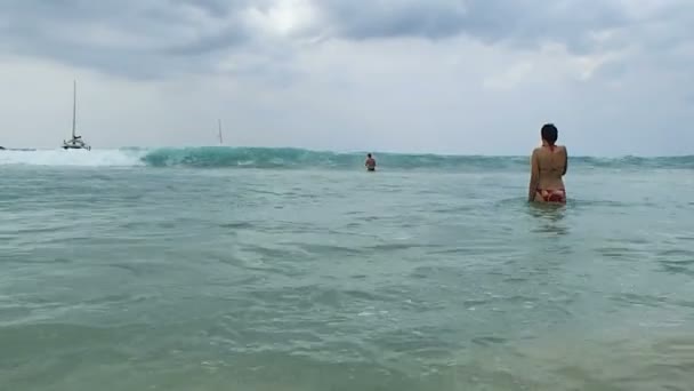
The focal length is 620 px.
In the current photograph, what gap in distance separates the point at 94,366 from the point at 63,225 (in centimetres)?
548

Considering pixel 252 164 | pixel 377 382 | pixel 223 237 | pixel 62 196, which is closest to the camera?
pixel 377 382

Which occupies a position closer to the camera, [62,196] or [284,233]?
[284,233]

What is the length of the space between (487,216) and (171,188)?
9.54 m

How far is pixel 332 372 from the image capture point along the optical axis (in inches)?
110

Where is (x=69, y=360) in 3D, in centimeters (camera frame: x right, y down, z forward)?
(-130, 77, 290)

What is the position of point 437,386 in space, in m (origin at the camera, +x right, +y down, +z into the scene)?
(0.39, 0.81, 2.65)

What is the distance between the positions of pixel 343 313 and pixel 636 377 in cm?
163

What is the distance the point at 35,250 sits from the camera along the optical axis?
19.1 ft

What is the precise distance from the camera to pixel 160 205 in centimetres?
1090

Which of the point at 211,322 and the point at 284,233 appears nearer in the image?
the point at 211,322

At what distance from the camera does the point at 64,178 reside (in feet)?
64.4

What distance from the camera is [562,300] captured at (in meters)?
4.16

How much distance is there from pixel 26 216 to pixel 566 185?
1608cm

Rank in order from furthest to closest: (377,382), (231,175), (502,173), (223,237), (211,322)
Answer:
(502,173)
(231,175)
(223,237)
(211,322)
(377,382)

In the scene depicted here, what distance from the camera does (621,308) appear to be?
4.00 metres

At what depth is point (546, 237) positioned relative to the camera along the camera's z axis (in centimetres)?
707

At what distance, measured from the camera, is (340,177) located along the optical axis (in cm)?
2509

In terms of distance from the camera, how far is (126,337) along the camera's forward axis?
3.22m

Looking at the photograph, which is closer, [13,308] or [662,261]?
[13,308]

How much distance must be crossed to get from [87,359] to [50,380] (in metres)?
0.26

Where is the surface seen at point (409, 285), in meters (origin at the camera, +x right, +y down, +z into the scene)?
(0.45, 0.65, 4.54)

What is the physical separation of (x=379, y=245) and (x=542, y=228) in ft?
8.42
